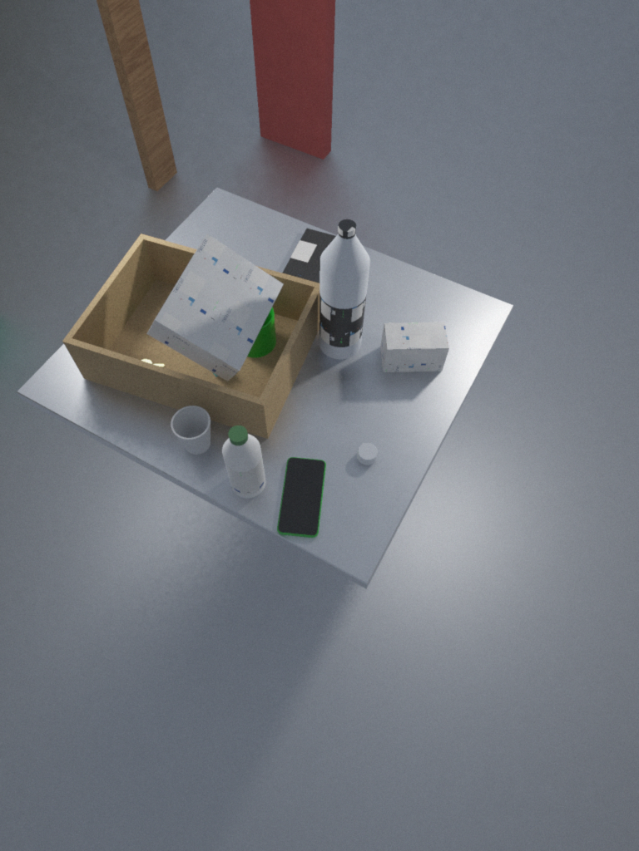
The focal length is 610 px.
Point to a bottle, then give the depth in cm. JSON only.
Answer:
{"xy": [343, 293], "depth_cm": 108.1}

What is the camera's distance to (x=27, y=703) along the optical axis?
63.09 inches

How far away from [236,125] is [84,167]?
2.377 ft

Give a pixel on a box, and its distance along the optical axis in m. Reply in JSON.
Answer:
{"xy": [413, 346], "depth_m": 1.173}

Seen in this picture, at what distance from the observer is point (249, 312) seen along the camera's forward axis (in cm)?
110.3

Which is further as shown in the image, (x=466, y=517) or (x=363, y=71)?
(x=363, y=71)

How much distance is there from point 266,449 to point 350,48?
2911 mm

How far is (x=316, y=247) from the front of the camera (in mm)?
1392

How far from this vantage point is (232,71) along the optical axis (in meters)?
3.090

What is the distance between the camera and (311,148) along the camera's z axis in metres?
2.722

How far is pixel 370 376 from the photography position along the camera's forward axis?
1.229m

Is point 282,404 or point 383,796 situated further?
point 383,796

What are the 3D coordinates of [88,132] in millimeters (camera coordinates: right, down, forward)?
(-1074, -1364, 2825)

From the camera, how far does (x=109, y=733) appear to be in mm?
1569

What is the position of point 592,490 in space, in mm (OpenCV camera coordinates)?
(868, 207, 1929)

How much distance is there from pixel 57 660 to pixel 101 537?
0.356 m

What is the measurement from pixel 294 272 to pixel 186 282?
1.156ft

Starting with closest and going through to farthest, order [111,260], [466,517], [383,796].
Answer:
[383,796]
[466,517]
[111,260]

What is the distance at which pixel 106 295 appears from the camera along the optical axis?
118.4cm
